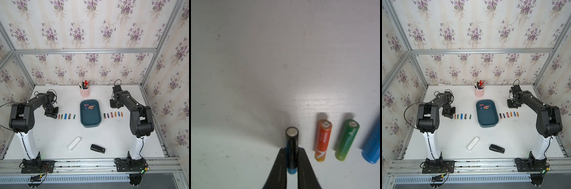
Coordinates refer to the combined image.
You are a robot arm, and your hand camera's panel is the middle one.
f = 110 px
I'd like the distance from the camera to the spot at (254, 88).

Its depth is about 7.1 cm.

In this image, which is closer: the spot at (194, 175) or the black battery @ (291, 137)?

The black battery @ (291, 137) is closer.

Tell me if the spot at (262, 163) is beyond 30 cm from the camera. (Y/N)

N.

